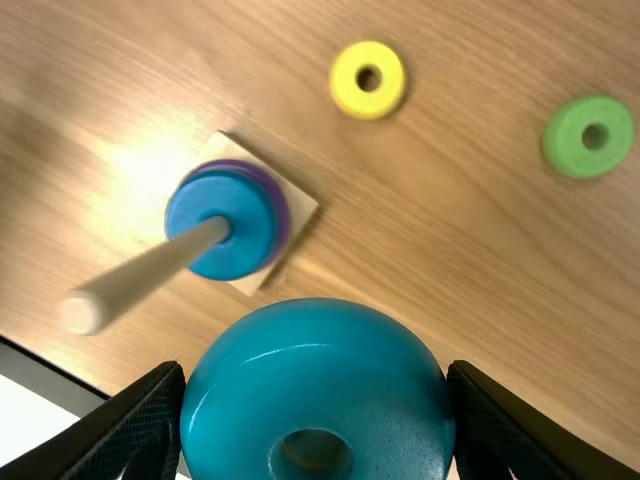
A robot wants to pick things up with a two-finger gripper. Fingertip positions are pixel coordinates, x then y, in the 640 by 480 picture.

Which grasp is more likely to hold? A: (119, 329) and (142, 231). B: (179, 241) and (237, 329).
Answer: A

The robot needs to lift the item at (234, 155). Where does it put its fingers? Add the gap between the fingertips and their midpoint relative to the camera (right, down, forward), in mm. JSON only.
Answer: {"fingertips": [[106, 233], [170, 320]], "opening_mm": 37, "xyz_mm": [-60, 12, 134]}

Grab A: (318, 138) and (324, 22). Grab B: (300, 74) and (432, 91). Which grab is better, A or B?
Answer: B

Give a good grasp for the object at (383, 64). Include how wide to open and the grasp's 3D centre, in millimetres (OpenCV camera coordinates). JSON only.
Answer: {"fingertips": [[321, 60], [411, 109]], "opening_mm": 68, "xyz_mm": [35, -105, 258]}

